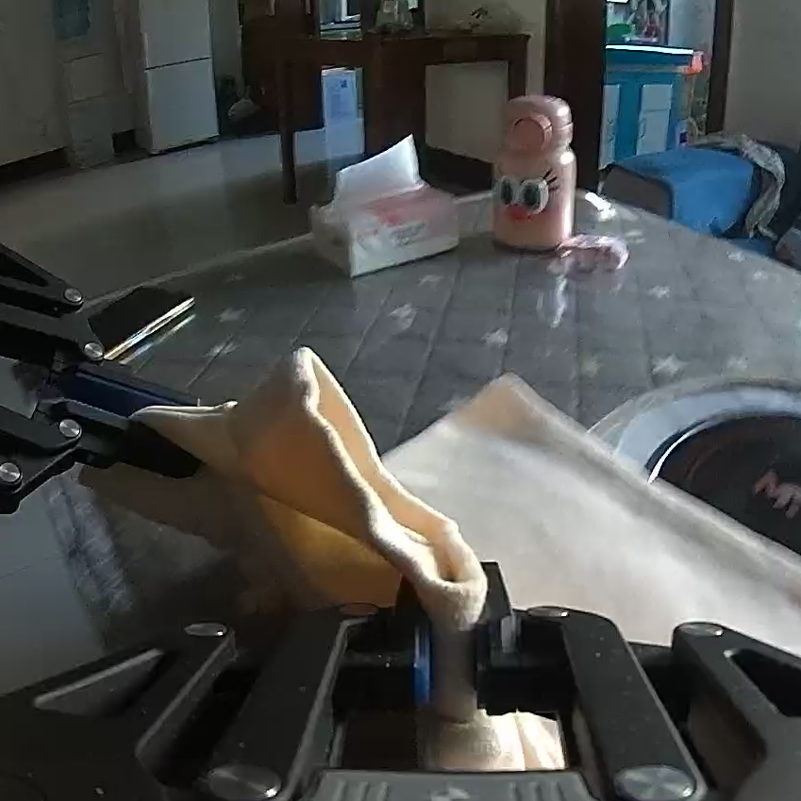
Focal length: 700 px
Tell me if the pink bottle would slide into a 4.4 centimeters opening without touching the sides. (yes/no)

No

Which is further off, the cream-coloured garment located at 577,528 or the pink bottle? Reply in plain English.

From the camera's viewpoint, the farther of the cream-coloured garment located at 577,528 and the pink bottle is the pink bottle.

